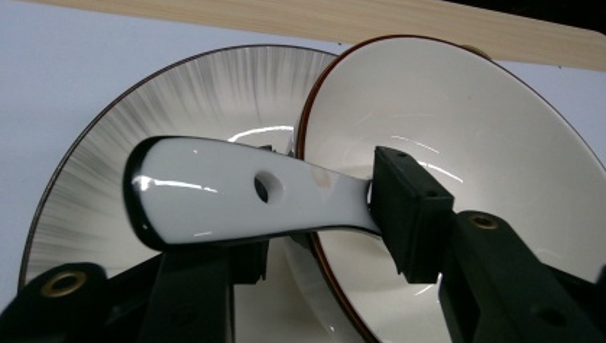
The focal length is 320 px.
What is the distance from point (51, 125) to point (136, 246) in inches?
2.76

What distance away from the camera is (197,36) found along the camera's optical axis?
0.585 feet

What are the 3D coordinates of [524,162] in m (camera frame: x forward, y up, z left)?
(0.124, 0.003, -0.088)

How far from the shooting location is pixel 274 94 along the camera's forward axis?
156 millimetres

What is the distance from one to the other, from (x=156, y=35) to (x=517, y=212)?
19.5 centimetres

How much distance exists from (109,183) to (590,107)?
13.55 inches

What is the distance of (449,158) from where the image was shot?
0.139 metres

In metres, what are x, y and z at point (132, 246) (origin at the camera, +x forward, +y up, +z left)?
(0.116, -0.028, 0.063)

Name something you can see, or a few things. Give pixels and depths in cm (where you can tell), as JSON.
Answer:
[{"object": "grey-streaked plate", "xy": [175, 107], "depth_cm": 13.2}, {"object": "white bowl", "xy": [473, 129], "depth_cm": 13.1}, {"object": "white ceramic spoon", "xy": [213, 194]}]

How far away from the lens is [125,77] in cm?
15.5

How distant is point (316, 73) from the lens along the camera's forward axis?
158 millimetres

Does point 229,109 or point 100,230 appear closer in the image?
point 100,230

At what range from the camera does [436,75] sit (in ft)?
0.400

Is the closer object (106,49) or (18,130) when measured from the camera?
(18,130)

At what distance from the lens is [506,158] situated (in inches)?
5.04

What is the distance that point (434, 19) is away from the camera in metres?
0.296

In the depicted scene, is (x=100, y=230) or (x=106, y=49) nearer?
(x=100, y=230)

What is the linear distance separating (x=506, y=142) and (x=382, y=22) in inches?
7.30
